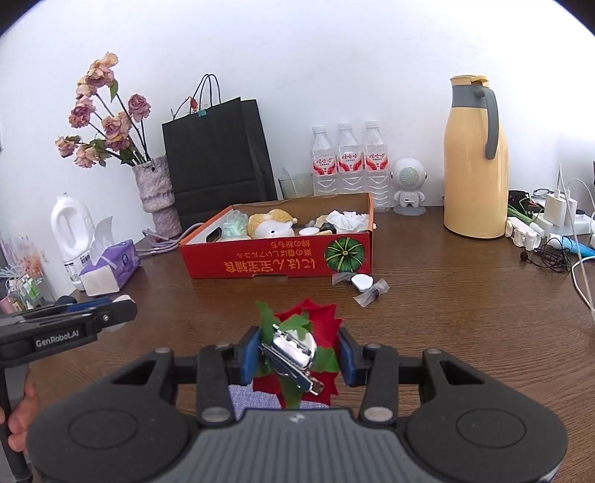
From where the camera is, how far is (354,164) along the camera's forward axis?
59.6 centimetres

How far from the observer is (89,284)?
46.6 centimetres

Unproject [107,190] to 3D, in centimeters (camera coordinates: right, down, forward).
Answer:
(-73.0, -29.5, 83.8)

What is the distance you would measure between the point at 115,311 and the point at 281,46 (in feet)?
2.25

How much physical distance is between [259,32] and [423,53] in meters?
0.41

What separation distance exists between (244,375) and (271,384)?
0.04 metres

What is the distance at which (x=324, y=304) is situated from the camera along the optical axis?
14.15 inches

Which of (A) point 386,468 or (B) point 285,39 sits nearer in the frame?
(A) point 386,468

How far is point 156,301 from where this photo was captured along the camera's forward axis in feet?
1.42

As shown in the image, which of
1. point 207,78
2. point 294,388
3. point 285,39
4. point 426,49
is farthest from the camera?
point 207,78

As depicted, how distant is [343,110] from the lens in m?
0.58

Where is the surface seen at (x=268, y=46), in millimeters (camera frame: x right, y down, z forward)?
(-78, -557, 529)

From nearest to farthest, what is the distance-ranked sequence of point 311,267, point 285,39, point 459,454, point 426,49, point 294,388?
point 459,454, point 294,388, point 311,267, point 426,49, point 285,39

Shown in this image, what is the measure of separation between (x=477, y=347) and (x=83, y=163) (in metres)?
0.89

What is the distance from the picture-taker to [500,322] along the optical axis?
25.9 centimetres

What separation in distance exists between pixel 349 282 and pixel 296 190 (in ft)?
1.19

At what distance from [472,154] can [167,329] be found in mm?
571

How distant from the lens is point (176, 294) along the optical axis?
0.45 m

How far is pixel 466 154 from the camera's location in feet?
1.29

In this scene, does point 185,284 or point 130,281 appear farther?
point 130,281

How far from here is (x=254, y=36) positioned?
517 mm

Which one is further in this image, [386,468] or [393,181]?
[393,181]

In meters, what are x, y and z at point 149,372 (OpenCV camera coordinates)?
(-0.049, 0.034, 0.077)
